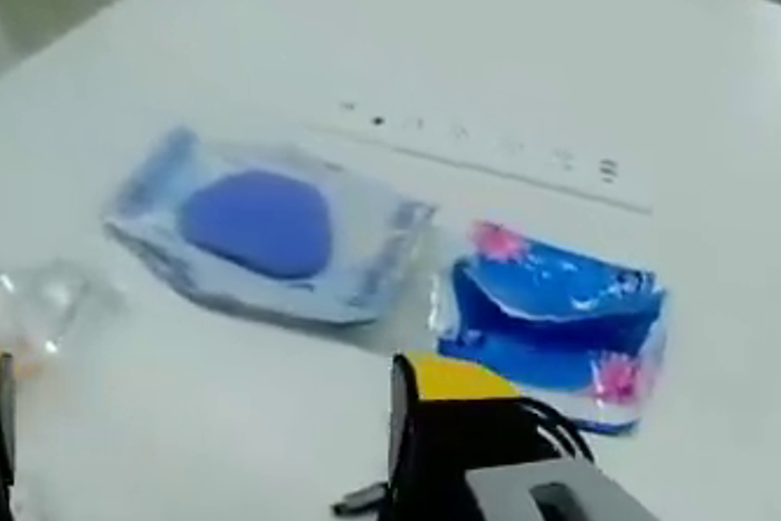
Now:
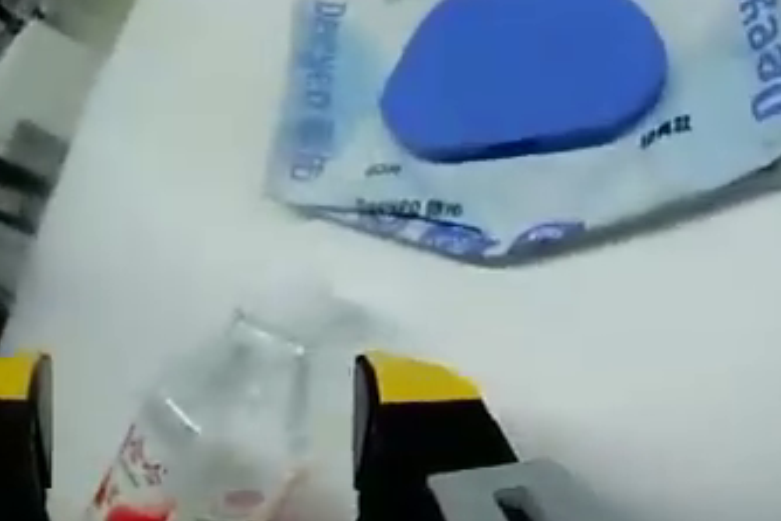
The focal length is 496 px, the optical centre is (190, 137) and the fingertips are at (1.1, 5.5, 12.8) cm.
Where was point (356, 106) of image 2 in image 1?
[171, 195]
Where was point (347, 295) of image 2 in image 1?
[116, 284]
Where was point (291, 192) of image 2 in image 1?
[114, 219]
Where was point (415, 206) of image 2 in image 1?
[170, 257]
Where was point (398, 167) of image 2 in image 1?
[172, 235]
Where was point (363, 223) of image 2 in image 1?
[143, 253]
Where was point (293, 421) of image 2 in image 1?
[61, 332]
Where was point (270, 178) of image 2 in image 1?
[107, 206]
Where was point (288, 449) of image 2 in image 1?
[53, 340]
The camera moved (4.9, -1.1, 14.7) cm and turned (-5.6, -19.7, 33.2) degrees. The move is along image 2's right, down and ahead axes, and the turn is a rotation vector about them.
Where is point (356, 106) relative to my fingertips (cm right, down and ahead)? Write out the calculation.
Match in image 1: (171, 195)
Lens distortion: small
Without the rotation = (171, 195) rotated by (5.6, 19.7, -33.2) degrees = (360, 101)
Parallax in y = 101 - 106 = -5 px, too small to triangulate
Estimated depth ≈ 20.0 cm
Right of the camera ≈ 7.0 cm
Down from the camera ≈ -1.3 cm
Offset = (right, down, depth) - fingertips = (7.0, -1.3, 20.0) - (1.1, 5.5, 12.8) = (5.9, -6.8, 7.2) cm
Between the fingers? no
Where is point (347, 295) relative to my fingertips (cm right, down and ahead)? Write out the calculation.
Match in image 1: (116, 284)
Lens distortion: large, but it mostly cancels out here
Without the rotation = (116, 284) rotated by (5.6, 19.7, -33.2) degrees = (359, 206)
Parallax in y = 206 - 295 = -89 px
Pixels from centre = 206 - 137 = 69 px
Depth = (focal length × move down - pixels from centre × move ahead) / parallax = (496 × (-1.1) - 69 × 14.7) / (-89) = (-545.6 - 1014.3) / (-89) = -1559.9 / (-89) = 17.5 cm
Right of the camera ≈ 5.9 cm
Down from the camera ≈ 6.0 cm
Offset = (right, down, depth) - fingertips = (5.9, 6.0, 17.5) - (1.1, 5.5, 12.8) = (4.8, 0.5, 4.7) cm
Between the fingers? no
